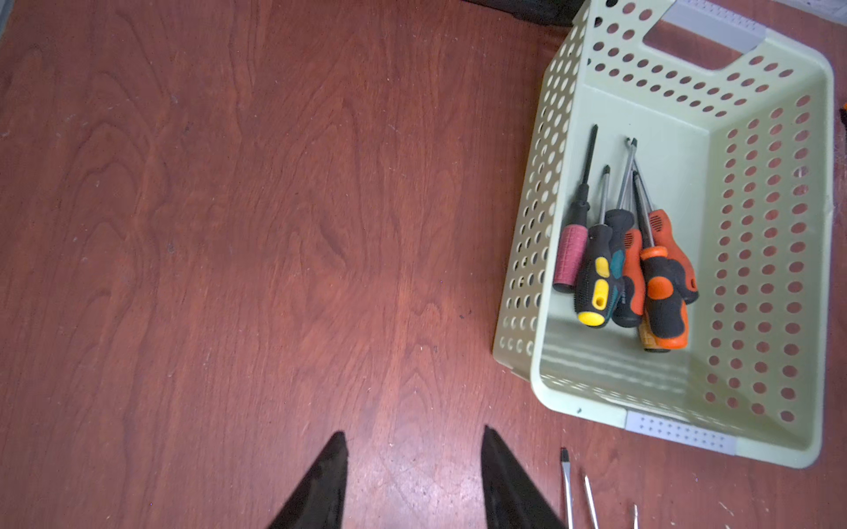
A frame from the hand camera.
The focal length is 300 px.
[request] gap between jaw tips and the bin at (582, 403), in metres?
[reply] Roughly 0.129 metres
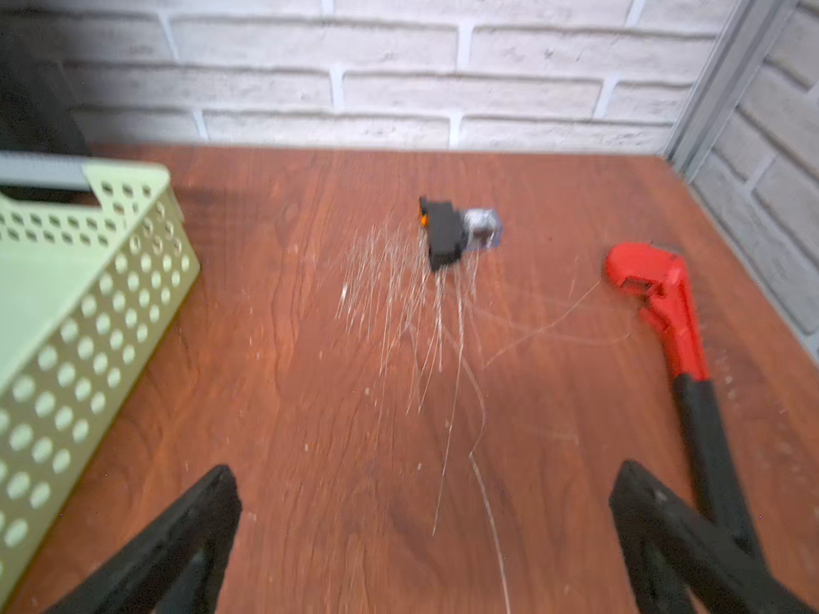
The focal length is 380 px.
[request] gap between jaw tips and the red pipe wrench at (661, 293), in metres?
[reply] Roughly 0.266 metres
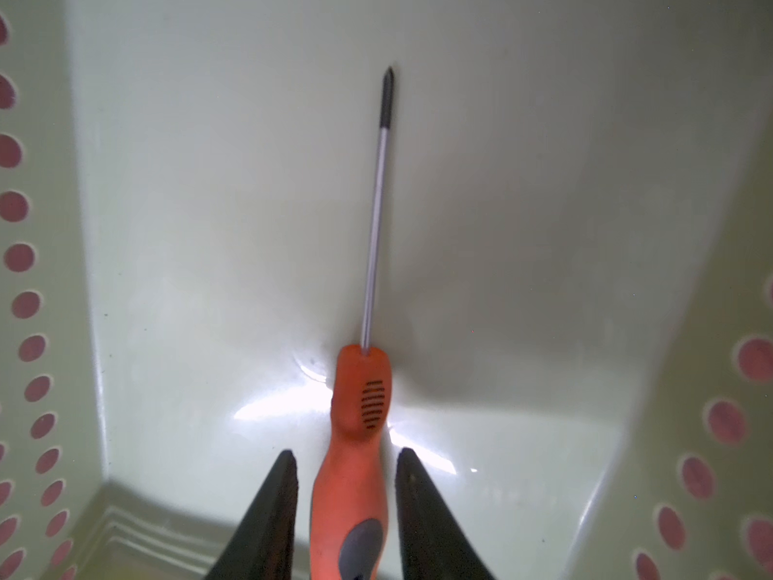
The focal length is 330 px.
[request] gap between jaw tips and the screwdriver at (355, 401), in metres?
[reply] Roughly 0.018 metres
